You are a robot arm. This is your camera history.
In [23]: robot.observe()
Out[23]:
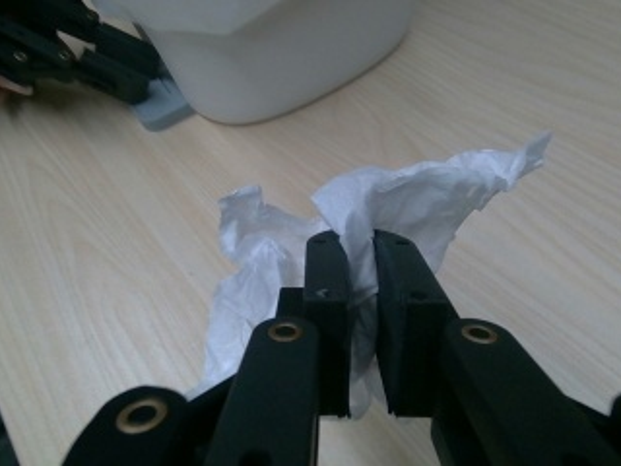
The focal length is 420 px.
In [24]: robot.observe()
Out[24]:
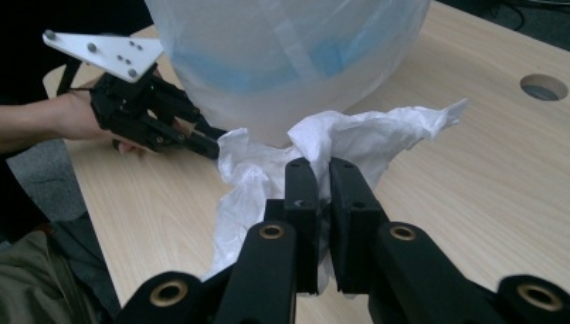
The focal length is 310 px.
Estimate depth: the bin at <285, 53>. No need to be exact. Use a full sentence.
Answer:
The bin at <285, 53> appears at a camera distance of 19 cm.
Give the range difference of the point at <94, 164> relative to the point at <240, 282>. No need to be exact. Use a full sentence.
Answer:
Along the optical axis, the point at <94, 164> is offset behind the point at <240, 282> by 33 cm.
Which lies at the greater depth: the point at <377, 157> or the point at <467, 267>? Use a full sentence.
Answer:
Of the point at <377, 157> and the point at <467, 267>, the more remote from the camera is the point at <467, 267>.
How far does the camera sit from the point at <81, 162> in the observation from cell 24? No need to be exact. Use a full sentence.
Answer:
The point at <81, 162> in the observation from cell 24 appears at a camera distance of 39 cm.
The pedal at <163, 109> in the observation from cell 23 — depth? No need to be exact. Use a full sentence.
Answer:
The distance from the camera to the pedal at <163, 109> in the observation from cell 23 comes out to 28 cm.
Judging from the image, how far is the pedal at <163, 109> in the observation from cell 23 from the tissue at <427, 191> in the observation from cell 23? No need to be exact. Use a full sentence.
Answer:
A straight line from the pedal at <163, 109> in the observation from cell 23 to the tissue at <427, 191> in the observation from cell 23 would be 22 cm long.
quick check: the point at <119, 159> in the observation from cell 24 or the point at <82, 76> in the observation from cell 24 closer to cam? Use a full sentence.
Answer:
Looking at the point at <119, 159> in the observation from cell 24 and the point at <82, 76> in the observation from cell 24, the camera sits closer to the point at <119, 159> in the observation from cell 24.
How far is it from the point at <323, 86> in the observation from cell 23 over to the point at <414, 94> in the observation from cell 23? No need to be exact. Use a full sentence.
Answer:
The point at <414, 94> in the observation from cell 23 lies at a distance from the point at <323, 86> in the observation from cell 23 of about 6 cm.
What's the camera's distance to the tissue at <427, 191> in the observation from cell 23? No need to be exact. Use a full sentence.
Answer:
The z-distance from the camera to the tissue at <427, 191> in the observation from cell 23 is 12 cm.
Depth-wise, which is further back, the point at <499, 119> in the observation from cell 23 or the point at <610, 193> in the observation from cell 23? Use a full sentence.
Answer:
Of the point at <499, 119> in the observation from cell 23 and the point at <610, 193> in the observation from cell 23, the one with the larger depth is the point at <499, 119> in the observation from cell 23.
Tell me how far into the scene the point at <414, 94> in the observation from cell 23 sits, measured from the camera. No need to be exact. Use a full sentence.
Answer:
Looking through the camera, the point at <414, 94> in the observation from cell 23 is about 27 cm away.
